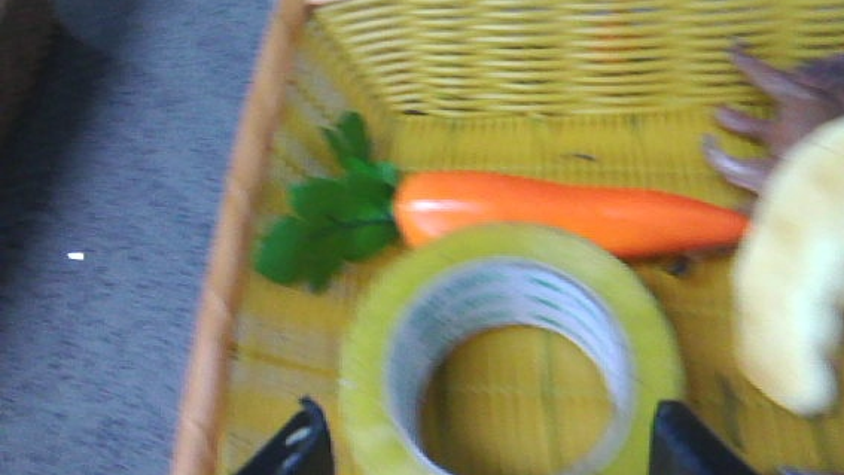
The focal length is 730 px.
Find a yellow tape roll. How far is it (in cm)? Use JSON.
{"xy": [494, 274], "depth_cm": 26.5}
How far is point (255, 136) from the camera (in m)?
0.295
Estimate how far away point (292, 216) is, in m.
0.280
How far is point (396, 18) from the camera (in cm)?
33.8
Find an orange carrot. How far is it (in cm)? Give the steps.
Pixel: (630, 221)
Edges: (393, 205), (747, 225)
Size in the image = √((747 − 393)² + (225 − 205)²) = 355 px
Real size ≈ 14.2 cm
Distance = focal length × real size / size in the image = 730 × 14.2 / 355 = 29.2 cm
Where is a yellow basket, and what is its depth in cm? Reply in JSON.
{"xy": [570, 66], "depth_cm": 34.2}
